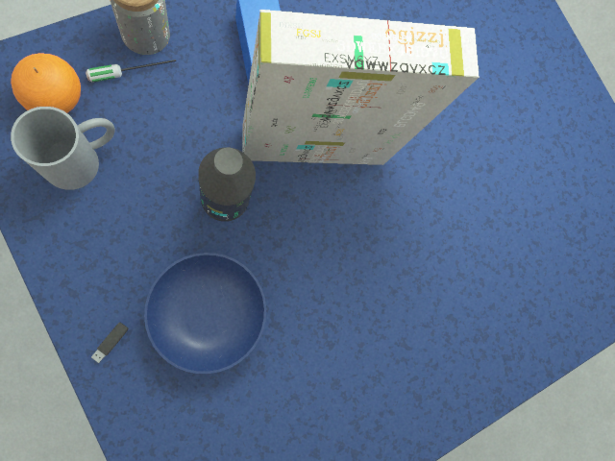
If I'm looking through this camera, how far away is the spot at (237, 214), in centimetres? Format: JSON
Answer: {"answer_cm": 66.8}
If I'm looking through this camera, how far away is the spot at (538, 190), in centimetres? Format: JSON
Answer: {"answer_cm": 78.9}
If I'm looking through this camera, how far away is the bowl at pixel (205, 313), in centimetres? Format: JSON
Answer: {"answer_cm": 66.0}
